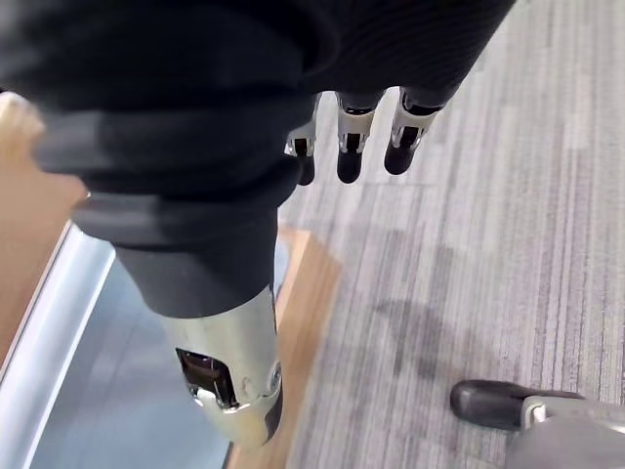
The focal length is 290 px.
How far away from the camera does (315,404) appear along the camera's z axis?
1.924 ft

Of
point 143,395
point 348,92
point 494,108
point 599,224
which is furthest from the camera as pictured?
point 494,108

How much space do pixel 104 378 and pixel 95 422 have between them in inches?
1.29

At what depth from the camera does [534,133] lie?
0.598 m

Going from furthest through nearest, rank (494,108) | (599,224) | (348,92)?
(494,108)
(599,224)
(348,92)

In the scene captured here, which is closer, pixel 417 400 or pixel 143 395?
pixel 143 395

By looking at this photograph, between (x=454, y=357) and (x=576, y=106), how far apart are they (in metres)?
0.549

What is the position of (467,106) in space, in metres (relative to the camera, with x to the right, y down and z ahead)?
(0.362, -0.309, 0.669)

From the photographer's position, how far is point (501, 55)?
0.677 metres

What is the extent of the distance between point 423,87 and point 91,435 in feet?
0.997

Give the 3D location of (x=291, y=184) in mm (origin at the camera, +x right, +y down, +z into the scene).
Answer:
(-3, -13, 67)

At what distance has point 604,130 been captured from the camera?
1.816 ft

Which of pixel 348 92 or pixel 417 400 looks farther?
pixel 417 400

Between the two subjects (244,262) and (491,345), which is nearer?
(244,262)

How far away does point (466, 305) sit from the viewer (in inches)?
21.46

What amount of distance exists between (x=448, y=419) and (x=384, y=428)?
0.363 ft

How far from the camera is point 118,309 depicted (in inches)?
9.25

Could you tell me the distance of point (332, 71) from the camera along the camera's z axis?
0.062m

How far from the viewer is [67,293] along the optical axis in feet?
0.603

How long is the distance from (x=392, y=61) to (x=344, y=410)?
2.028 ft

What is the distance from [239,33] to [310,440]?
66.7 cm

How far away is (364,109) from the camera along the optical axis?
0.135 m

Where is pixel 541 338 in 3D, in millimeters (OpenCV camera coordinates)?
(390, 157, 491)
